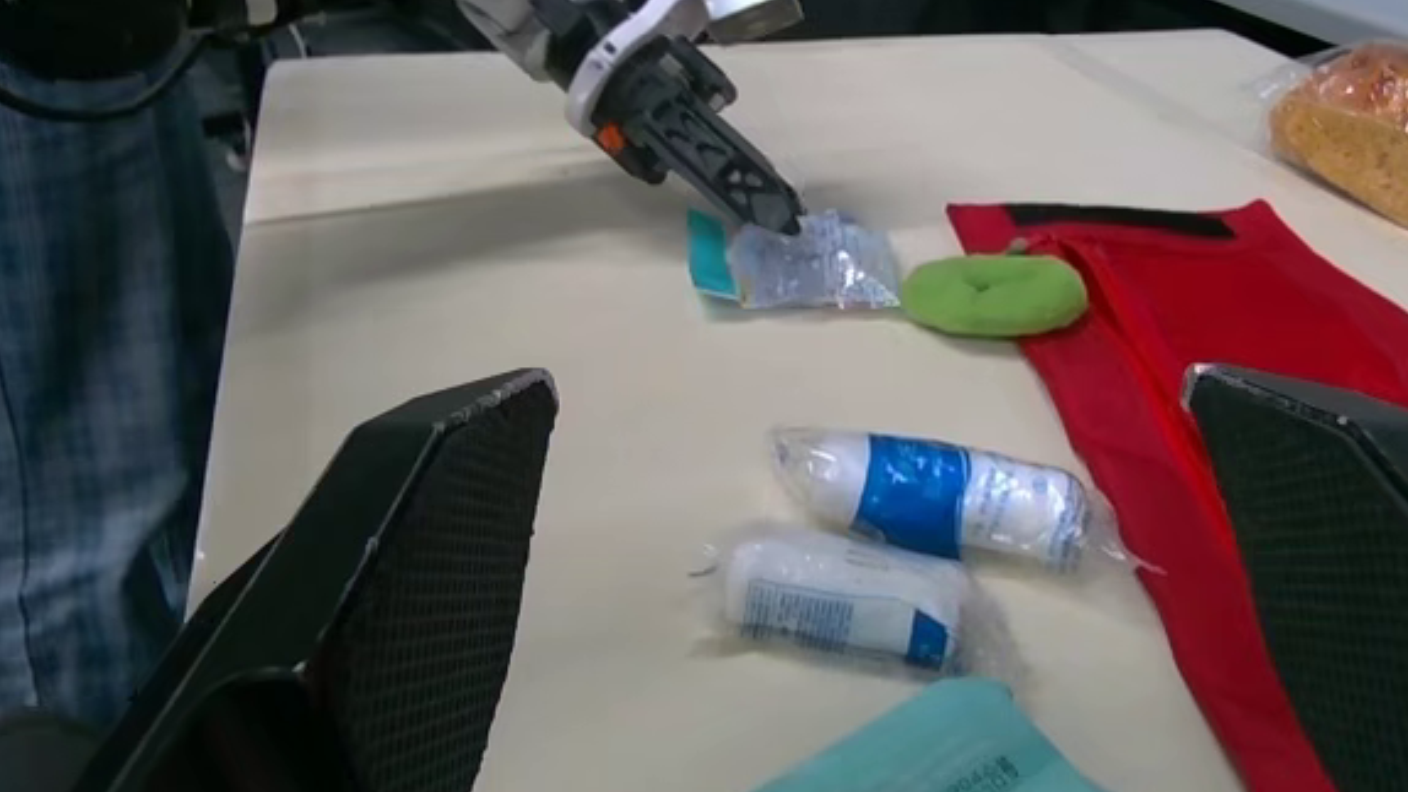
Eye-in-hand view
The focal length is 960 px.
- Can you tell whether the blue label @ (916, 484) is broader than 0.055 m?
A) No B) Yes
- A) No
